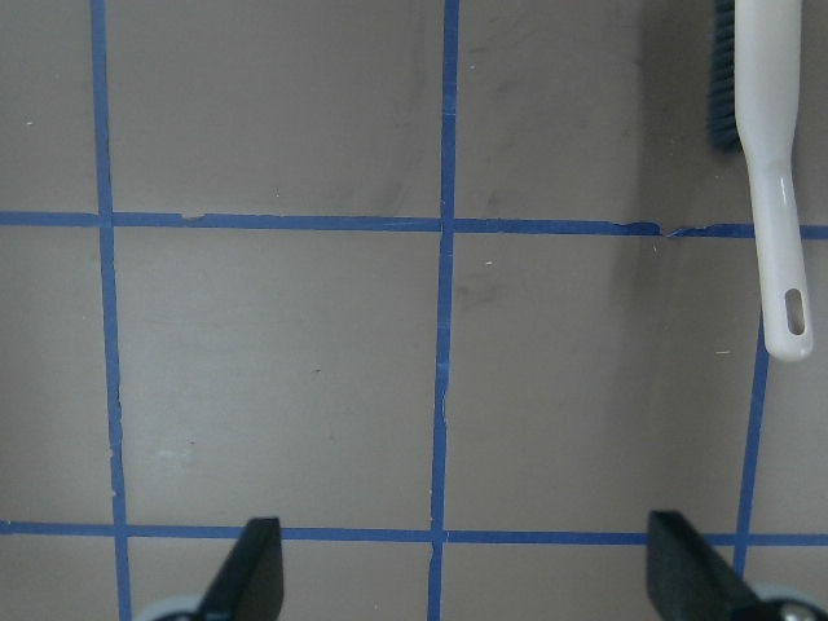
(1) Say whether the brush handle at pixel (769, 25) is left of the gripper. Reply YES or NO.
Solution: NO
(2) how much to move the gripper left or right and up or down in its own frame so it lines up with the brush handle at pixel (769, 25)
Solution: Go 20.1 cm to the right and 21.2 cm up.
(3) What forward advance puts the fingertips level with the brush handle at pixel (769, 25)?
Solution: The brush handle at pixel (769, 25): 21.9 cm.
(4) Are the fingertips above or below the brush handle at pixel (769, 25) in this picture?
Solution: The fingertips appear below the brush handle at pixel (769, 25) in the picture.
